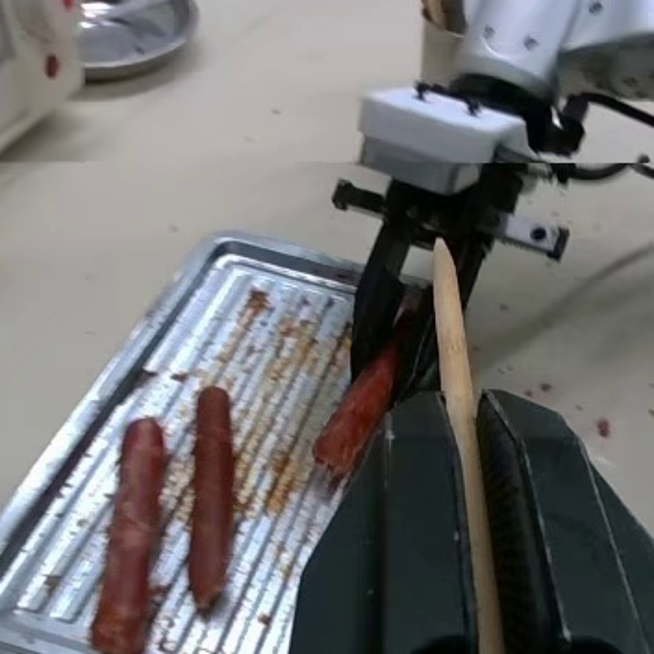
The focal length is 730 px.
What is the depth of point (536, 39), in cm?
30.5
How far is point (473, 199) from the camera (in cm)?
30.2
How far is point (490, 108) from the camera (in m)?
0.304
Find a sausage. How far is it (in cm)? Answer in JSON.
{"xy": [134, 534], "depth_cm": 26.4}
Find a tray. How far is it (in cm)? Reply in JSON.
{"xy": [252, 321], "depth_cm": 35.7}
